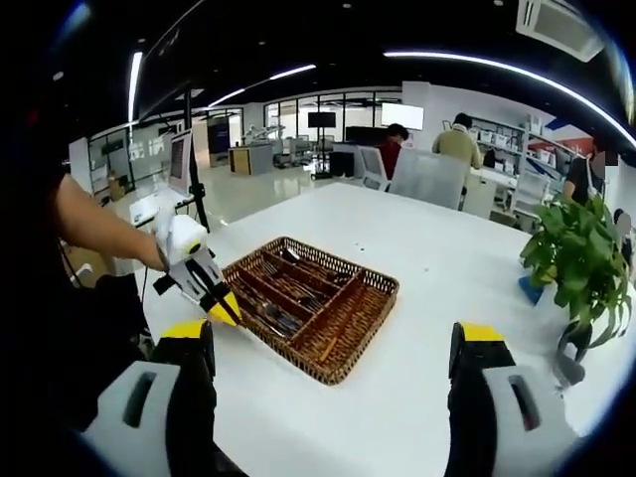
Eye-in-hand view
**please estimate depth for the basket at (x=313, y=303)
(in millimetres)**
It's about 421 millimetres away.

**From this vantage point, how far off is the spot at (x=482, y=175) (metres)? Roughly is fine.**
Looks like 2.15 metres.

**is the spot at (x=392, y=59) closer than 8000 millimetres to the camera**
Yes

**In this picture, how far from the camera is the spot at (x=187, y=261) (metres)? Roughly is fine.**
0.27 metres.

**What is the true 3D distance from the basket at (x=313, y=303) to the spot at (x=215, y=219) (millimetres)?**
Around 3044 millimetres, point to point.

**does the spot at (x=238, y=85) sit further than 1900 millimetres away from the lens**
Yes

